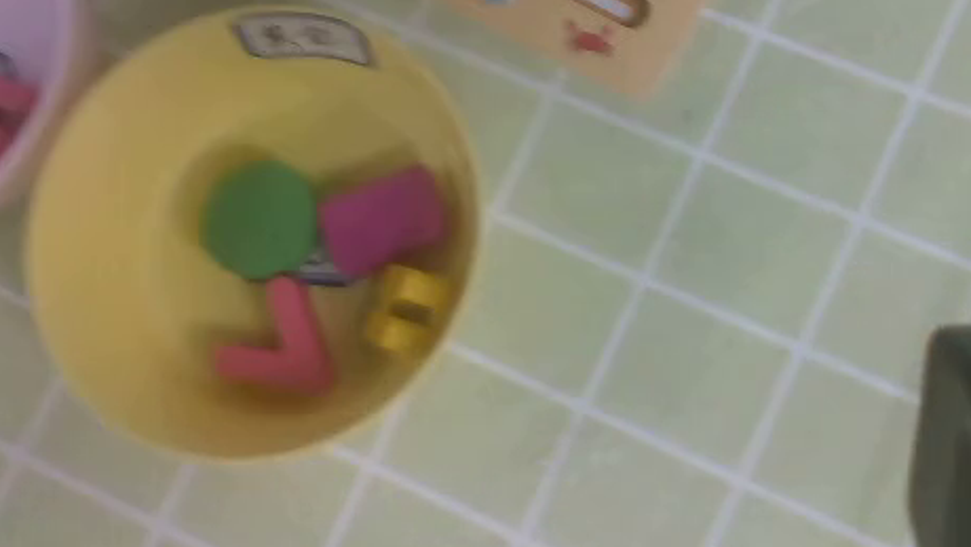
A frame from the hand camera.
Q: Could a parallel gripper set to 30 centimetres close around the yellow bowl?
1: No
2: Yes
A: 2
Q: Work out how far the yellow bowl is from the camera's viewpoint.
1: 36.0 centimetres
2: 23.7 centimetres
3: 15.7 centimetres
4: 10.3 centimetres
A: 1
